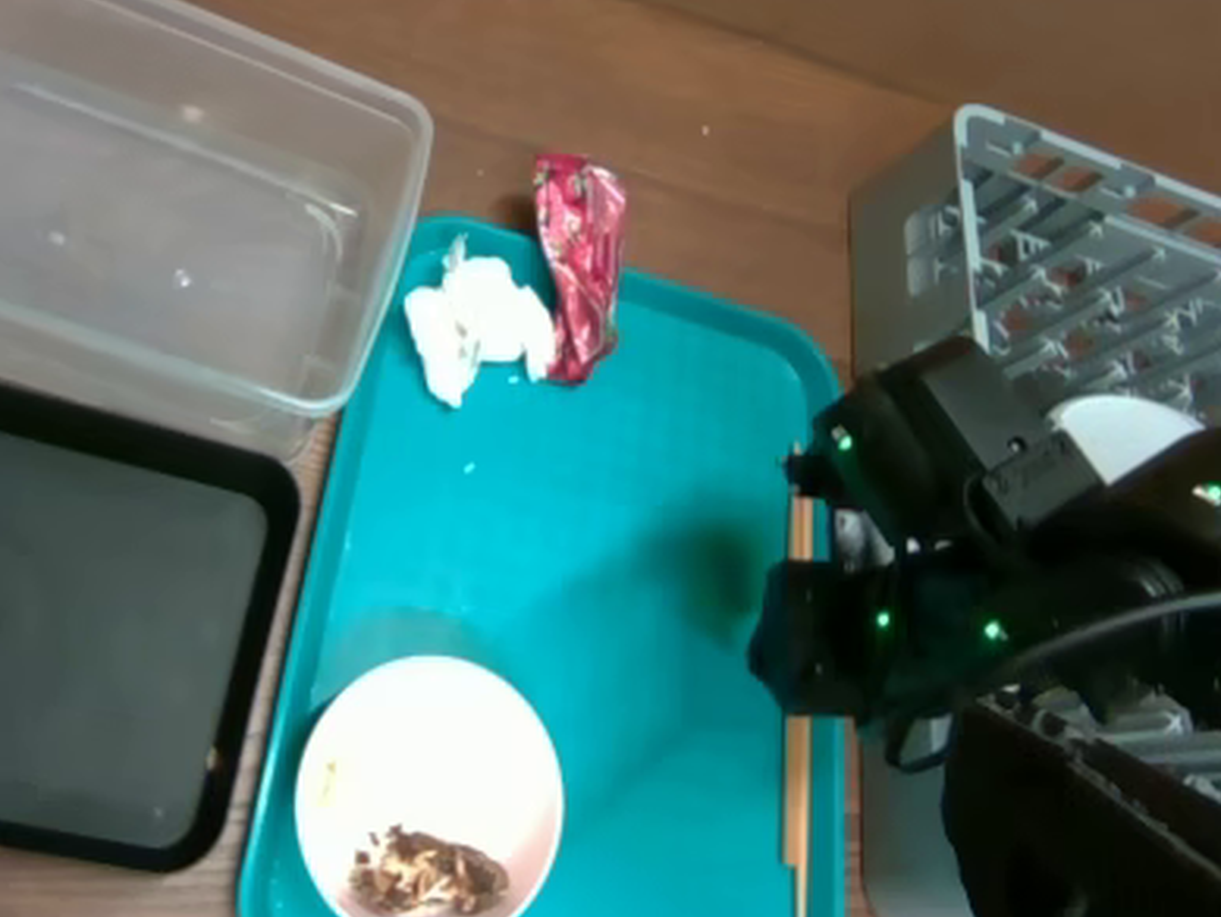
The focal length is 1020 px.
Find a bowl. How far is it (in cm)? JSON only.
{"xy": [431, 758], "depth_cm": 48.1}
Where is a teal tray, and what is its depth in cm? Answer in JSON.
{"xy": [557, 519], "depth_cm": 56.5}
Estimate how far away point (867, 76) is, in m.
0.798
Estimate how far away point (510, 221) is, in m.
0.637
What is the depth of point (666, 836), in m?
0.516
